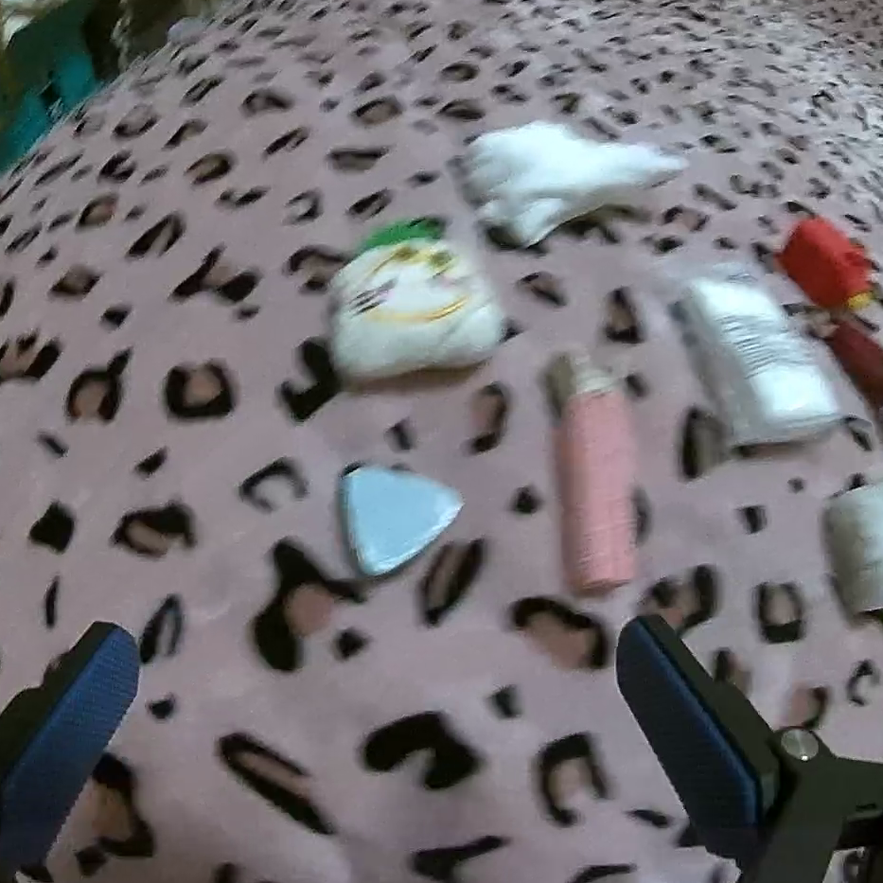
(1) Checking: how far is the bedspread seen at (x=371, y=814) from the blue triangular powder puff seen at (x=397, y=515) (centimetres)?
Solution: Best guess: 11.3 centimetres.
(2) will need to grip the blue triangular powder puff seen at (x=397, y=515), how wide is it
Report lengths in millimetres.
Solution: I'd estimate 41 millimetres.
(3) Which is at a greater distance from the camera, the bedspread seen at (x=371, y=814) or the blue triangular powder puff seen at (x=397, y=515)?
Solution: I think the blue triangular powder puff.
